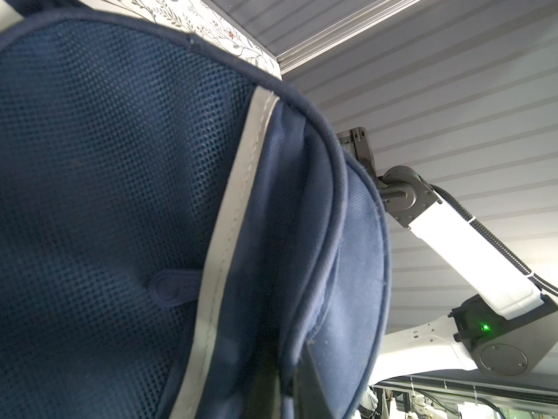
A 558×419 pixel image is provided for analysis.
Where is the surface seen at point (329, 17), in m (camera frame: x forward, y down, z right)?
(0.630, -0.485, 0.137)

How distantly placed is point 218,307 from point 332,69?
777 mm

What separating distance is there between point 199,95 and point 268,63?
26.70 inches

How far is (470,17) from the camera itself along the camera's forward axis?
1.789 ft

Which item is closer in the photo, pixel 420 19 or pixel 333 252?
pixel 333 252

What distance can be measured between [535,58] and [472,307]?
0.54m

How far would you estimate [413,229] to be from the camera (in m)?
0.33

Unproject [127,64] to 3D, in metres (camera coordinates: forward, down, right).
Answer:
(0.080, -0.046, -0.051)

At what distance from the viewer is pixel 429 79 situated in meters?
0.60

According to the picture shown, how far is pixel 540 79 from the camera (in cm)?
50.3

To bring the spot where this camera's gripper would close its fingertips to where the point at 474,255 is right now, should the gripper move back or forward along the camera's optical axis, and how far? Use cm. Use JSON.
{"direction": "forward", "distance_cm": 21.8}

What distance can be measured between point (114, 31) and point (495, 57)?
769 mm

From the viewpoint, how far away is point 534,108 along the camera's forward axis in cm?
51.4

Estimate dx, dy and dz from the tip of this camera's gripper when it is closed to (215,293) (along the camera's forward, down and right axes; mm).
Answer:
(2, -19, -27)

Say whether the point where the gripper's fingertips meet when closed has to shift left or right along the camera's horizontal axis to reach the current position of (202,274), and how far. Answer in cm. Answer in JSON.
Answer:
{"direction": "left", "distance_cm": 3.3}

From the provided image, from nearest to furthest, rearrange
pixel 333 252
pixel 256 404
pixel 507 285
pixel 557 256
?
pixel 256 404 → pixel 333 252 → pixel 507 285 → pixel 557 256

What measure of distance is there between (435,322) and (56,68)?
1.711 ft

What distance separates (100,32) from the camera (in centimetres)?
7.8

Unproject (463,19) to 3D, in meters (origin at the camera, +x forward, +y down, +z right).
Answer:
(0.552, -0.426, 0.442)

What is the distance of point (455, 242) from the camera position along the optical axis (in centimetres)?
31.6

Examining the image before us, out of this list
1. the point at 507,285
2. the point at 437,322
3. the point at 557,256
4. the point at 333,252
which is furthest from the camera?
the point at 557,256

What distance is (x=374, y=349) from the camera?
0.336 ft

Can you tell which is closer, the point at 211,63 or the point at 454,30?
the point at 211,63

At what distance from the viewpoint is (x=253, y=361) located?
8.8cm

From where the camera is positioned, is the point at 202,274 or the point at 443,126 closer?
the point at 202,274

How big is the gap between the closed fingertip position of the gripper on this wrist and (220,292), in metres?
0.03

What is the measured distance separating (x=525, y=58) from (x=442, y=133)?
0.656ft
